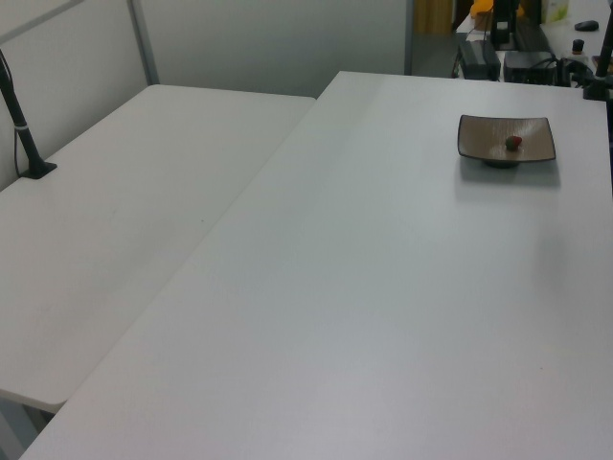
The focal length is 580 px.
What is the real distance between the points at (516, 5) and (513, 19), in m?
0.026
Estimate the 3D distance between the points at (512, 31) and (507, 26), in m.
0.097
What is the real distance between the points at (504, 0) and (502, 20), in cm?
3.2
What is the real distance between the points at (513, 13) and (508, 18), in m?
0.117
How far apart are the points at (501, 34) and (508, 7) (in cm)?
4.9
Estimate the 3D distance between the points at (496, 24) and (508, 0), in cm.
5.0
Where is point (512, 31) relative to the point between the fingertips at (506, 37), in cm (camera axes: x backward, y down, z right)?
-3.0, -2.2, 2.2
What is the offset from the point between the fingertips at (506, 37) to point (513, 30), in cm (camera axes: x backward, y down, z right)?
-2.8, -2.3, 2.4
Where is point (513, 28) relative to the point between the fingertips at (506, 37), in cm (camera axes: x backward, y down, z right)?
-2.7, -2.6, 2.3
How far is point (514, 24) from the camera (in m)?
1.061
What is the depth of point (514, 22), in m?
1.059
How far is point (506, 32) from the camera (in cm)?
98.6
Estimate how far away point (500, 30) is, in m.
0.983
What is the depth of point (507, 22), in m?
0.979
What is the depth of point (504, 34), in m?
0.984
